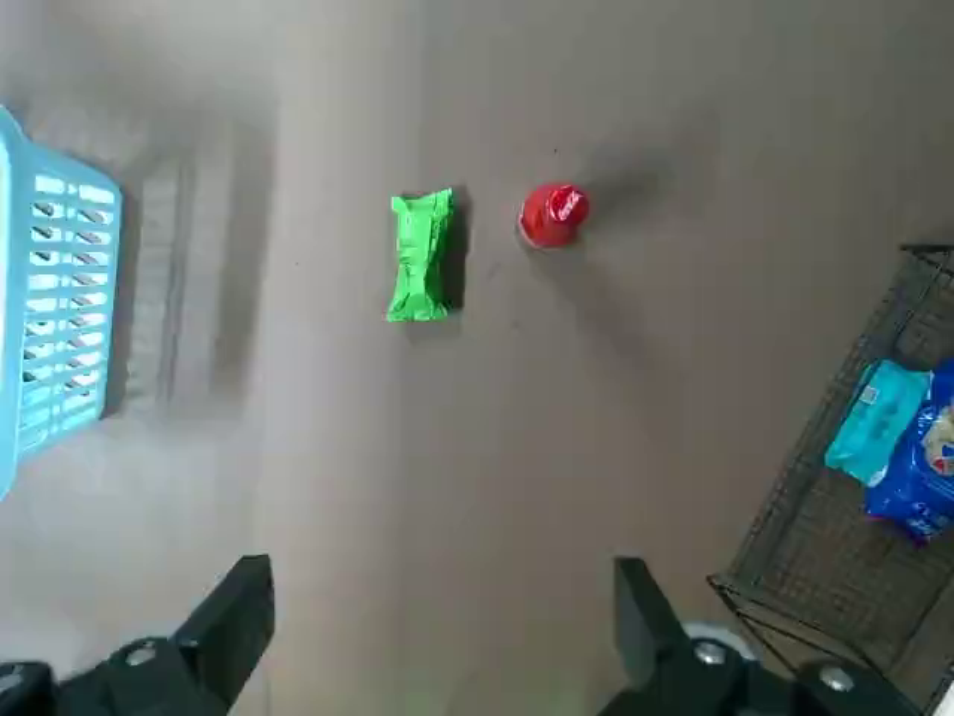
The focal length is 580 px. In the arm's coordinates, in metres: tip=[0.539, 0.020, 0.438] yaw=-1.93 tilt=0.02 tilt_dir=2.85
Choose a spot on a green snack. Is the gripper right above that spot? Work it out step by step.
Green snack: pixel (425, 215)
Spot straight below the gripper: (471, 356)
Gap right in the picture ≈ -0.042 m
Gap up in the picture ≈ 0.138 m
Picture right, in the arm's axes = (cos(yaw), sin(yaw)) = (cos(-1.93), sin(-1.93)) = (-0.352, -0.936)
Picture up, in the arm's axes = (-sin(yaw), cos(yaw)) = (0.936, -0.352)
Move = gap right × picture right + gap up × picture up = -0.042 × (-0.352, -0.936) + 0.138 × (0.936, -0.352) = (0.144, -0.009) m
New position = tip + move = (0.539, 0.020) + (0.144, -0.009) = (0.683, 0.011) m
Distance to move = √(0.144² + (-0.009)²) = 0.144 m
Lined up (within 0.02 m)? 0.144 ≥ 0.02, so no
